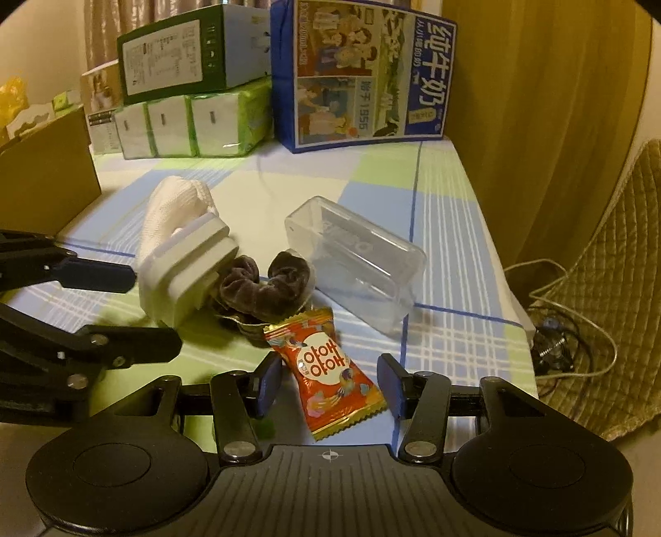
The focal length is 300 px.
- How far off is the surface at column 521, row 274 from whoever took this picture in inches?
= 27.1
- Do you think the surface at column 304, row 371 or the surface at column 78, row 314 is closer to the camera?
= surface at column 304, row 371
- The surface at column 393, row 105 is it farther from camera than the surface at column 443, row 188? (yes/no)
= yes
- What is the true 3D distance from the surface at column 443, row 188 to the surface at column 78, row 314 in inches?
= 15.6
- what depth is the surface at column 371, row 347 at
Give it in inches.
= 7.2
- Guess how far the surface at column 108, row 69 is from the lens. Give it in inches.
= 13.0
